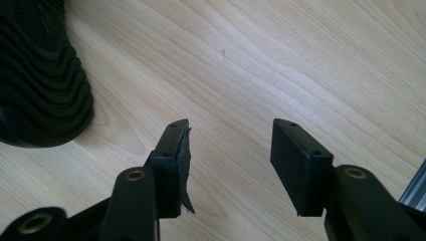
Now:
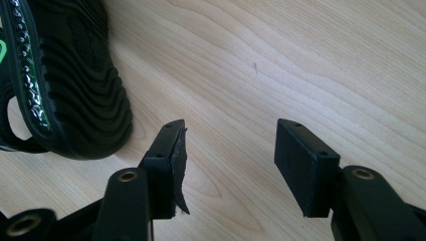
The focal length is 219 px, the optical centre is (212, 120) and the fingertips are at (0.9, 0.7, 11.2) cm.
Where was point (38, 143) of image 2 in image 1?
out of view
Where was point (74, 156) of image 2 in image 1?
[22, 144]
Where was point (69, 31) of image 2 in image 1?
[11, 2]
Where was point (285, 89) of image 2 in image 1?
[253, 78]
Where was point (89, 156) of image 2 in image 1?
[41, 143]
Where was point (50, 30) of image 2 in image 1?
out of view
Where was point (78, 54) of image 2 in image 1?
[24, 30]
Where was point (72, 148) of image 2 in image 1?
[18, 135]
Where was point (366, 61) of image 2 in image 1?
[330, 54]
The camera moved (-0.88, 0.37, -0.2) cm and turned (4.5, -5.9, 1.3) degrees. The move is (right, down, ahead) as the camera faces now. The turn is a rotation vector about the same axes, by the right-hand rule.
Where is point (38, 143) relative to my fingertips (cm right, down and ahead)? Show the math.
Same point in image 1: out of view, so can't triangulate
Depth ≈ 15.9 cm
Right of the camera ≈ -12.8 cm
Down from the camera ≈ 1.7 cm
From the fingertips = (right, down, depth) - fingertips = (-12.8, 1.7, 15.9) - (0.9, 0.7, 11.2) = (-13.7, 1.0, 4.7) cm
If I closed now, would that point be between the fingertips? no
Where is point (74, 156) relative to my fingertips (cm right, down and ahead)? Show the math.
Same point in image 1: (22, 144)
Lens distortion: small
With the camera's turn undone = (22, 144) rotated by (-4.5, 5.9, -1.3) degrees = (57, 163)
Parallax in x = 57 - 74 = -17 px
Pixels from centre = 57 - 212 = -155 px
Depth = (focal length * move right - pixels from centre * move ahead) / parallax = (219 * (-0.88) - (-155) * (-0.2)) / (-17) = (-192.72 - 31) / (-17) = -223.72 / (-17) = 13.2 cm
Right of the camera = (x - centre x) * depth / focal length = (74 - 212) * 13.2 / 219 = -8.3 cm
Down from the camera = (y - centre y) * depth / focal length = (156 - 120) * 13.2 / 219 = 2.2 cm
From the fingertips = (right, down, depth) - fingertips = (-8.3, 2.2, 13.2) - (0.9, 0.7, 11.2) = (-9.2, 1.5, 2.0) cm
If I closed now, would that point be between the fingertips? no
